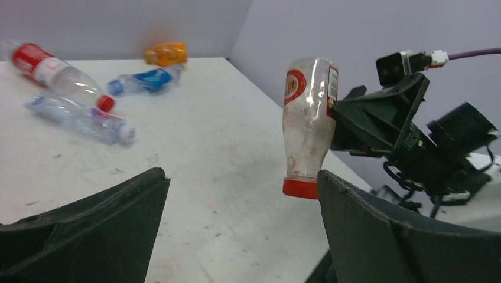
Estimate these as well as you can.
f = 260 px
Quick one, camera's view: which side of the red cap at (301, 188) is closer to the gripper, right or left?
Left.
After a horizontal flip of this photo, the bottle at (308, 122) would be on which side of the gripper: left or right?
Left.
